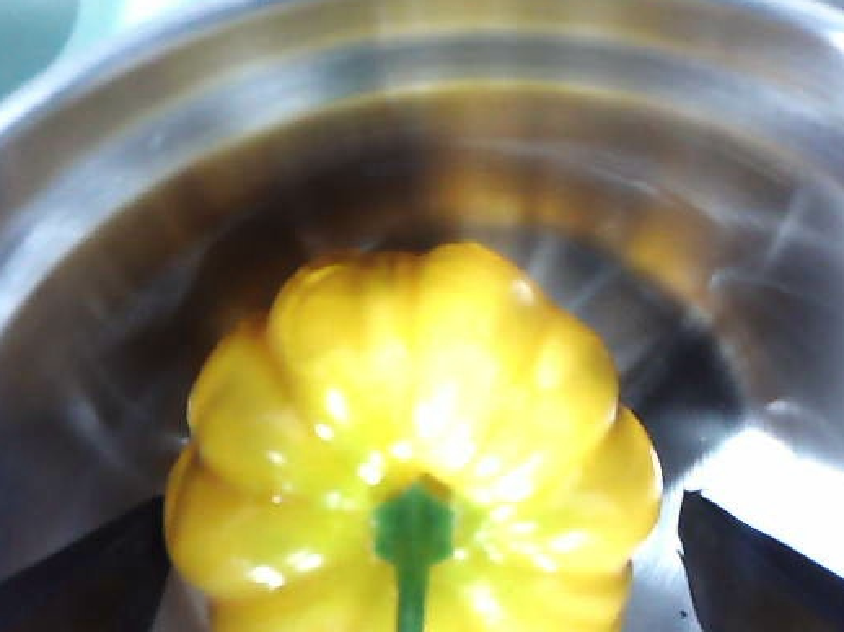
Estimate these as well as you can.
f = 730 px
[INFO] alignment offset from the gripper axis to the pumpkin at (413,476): left: 0.1 inches and up: 0.8 inches
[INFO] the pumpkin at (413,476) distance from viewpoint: 3.9 inches
